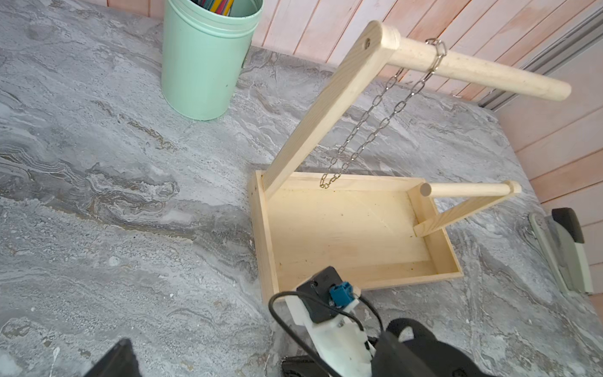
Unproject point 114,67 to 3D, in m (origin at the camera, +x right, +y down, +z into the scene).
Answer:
(-0.266, -0.162, 0.368)

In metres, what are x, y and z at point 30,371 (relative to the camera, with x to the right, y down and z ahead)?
(-0.234, 0.149, 0.214)

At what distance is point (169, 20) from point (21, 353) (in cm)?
33.5

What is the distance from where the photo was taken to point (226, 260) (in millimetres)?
334

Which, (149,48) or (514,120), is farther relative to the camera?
(514,120)

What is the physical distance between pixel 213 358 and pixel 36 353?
16.0 centimetres

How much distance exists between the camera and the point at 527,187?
71.9 centimetres

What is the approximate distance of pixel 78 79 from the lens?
1.099 ft

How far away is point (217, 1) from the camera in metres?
0.272

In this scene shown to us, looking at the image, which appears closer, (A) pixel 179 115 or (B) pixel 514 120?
(A) pixel 179 115

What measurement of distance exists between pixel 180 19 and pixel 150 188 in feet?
0.593

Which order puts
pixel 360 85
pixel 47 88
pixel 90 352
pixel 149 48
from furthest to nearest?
pixel 149 48, pixel 47 88, pixel 90 352, pixel 360 85

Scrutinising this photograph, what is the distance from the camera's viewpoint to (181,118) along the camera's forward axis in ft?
1.254

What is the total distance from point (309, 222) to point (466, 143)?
18.06 inches

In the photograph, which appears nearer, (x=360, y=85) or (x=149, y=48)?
(x=360, y=85)

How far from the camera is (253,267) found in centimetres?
34.7

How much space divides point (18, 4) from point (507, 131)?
3.315 ft

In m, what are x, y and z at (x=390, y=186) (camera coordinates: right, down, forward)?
(0.136, -0.003, 0.486)

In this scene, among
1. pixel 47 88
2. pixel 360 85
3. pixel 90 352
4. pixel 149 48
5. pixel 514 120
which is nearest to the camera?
pixel 360 85

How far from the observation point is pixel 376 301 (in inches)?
16.13

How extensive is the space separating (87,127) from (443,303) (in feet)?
1.779

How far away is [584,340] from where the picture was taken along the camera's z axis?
1.905 feet

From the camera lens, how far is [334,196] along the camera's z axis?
447 mm
